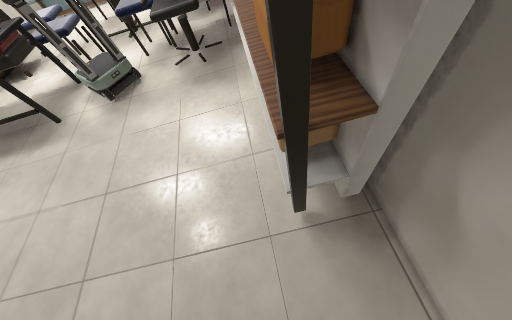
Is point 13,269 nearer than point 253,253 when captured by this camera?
No

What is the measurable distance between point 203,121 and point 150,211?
0.851m

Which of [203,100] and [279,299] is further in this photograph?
[203,100]

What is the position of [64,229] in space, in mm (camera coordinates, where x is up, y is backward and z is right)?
(-513, -1477, -1414)

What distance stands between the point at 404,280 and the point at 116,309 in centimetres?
151.7

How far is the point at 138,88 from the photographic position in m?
2.308

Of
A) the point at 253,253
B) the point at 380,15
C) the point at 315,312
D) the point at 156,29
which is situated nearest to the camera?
the point at 380,15

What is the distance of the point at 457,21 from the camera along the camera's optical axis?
39.8cm

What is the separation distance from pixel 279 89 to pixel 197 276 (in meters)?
1.135

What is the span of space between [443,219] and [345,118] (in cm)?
53.9

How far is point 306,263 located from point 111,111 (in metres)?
2.398

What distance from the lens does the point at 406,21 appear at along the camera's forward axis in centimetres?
40.5

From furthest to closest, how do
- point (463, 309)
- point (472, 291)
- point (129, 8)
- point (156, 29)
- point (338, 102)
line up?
point (156, 29), point (129, 8), point (463, 309), point (472, 291), point (338, 102)

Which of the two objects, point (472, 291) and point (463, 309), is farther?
point (463, 309)

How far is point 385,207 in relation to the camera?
1.084 metres

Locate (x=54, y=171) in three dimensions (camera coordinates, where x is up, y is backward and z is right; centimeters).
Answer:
(-10.6, -183.8, -185.1)

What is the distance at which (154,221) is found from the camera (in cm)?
136.6

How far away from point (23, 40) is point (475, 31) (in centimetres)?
508.0

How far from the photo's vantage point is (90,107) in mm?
2297

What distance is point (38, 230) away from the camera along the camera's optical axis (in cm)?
152.0

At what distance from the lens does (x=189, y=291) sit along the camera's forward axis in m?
1.097

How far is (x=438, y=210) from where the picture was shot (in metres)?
0.720

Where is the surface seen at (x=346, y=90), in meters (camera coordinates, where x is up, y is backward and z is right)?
(0.216, -0.622, 0.281)
